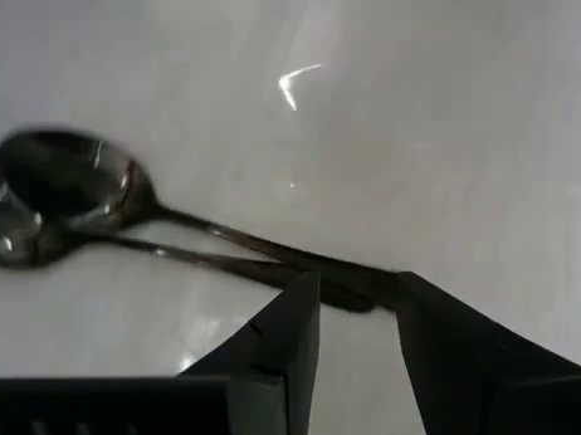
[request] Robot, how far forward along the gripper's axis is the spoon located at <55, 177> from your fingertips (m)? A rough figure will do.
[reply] 0.05 meters.
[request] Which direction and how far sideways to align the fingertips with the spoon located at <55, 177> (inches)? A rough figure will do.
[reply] Left: 4 inches.
